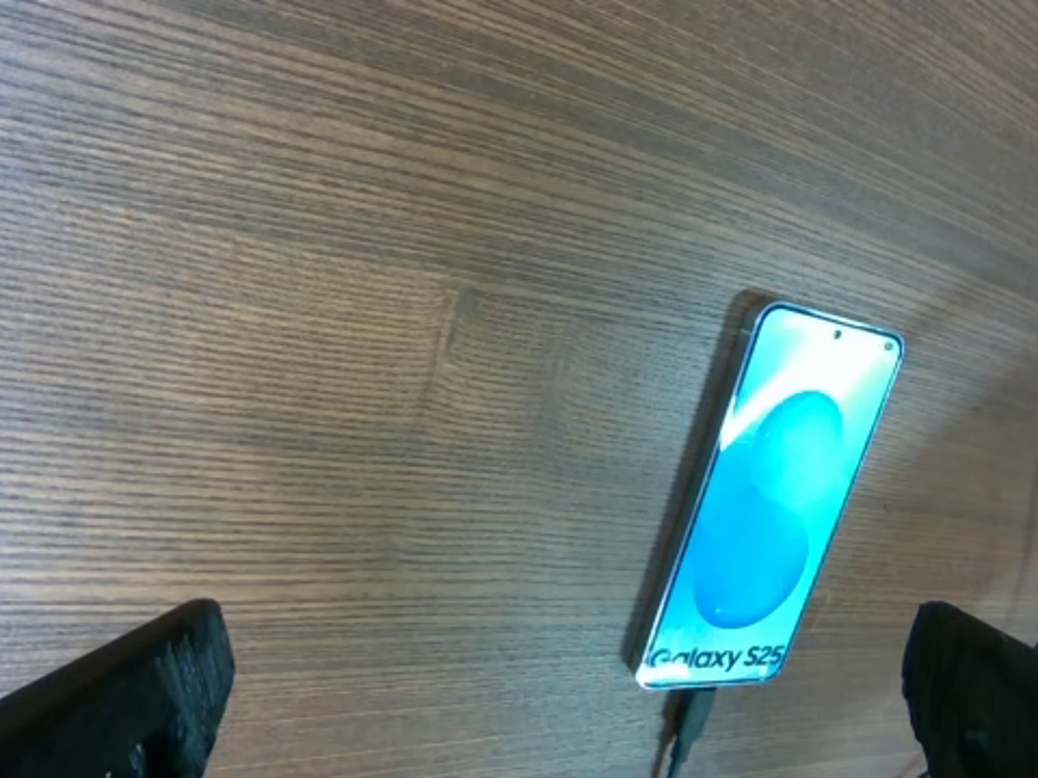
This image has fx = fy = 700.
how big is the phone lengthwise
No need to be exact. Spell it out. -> fourteen centimetres
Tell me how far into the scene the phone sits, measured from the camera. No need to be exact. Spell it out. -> twenty-three centimetres
